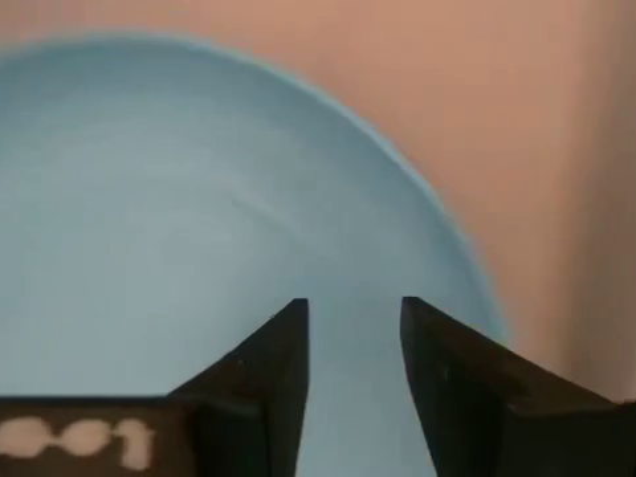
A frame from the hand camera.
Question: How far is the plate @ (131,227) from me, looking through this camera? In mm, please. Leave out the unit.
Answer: 164

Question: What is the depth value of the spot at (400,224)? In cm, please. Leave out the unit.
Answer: 15.3

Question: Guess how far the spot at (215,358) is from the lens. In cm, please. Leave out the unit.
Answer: 16.1

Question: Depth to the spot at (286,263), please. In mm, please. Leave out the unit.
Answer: 158

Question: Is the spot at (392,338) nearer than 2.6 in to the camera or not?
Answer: No.

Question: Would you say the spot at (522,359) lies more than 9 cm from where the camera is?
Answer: No.

